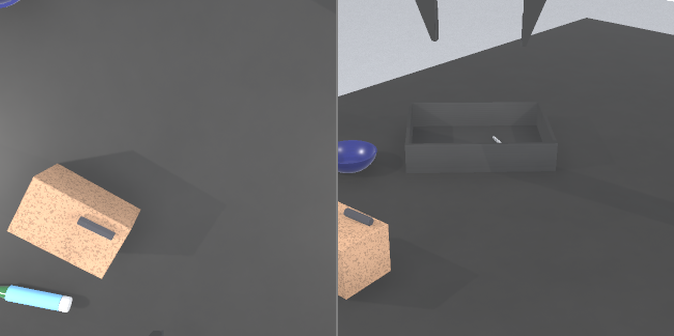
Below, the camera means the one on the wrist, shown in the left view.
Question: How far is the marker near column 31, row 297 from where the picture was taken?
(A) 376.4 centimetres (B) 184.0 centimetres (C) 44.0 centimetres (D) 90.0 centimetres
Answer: C

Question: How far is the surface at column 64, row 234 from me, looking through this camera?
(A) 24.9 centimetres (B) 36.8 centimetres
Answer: B

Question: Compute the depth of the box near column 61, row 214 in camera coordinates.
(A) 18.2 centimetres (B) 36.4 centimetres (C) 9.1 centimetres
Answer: B

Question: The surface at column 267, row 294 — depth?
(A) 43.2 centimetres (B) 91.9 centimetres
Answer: A

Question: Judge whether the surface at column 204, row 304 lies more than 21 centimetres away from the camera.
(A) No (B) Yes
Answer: B

